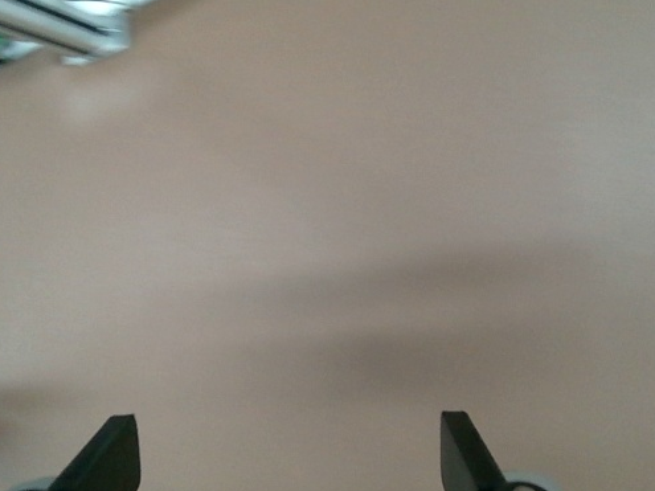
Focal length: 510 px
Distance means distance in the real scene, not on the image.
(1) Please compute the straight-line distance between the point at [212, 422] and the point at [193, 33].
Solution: ~382 millimeters
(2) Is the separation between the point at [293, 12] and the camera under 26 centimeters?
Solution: no
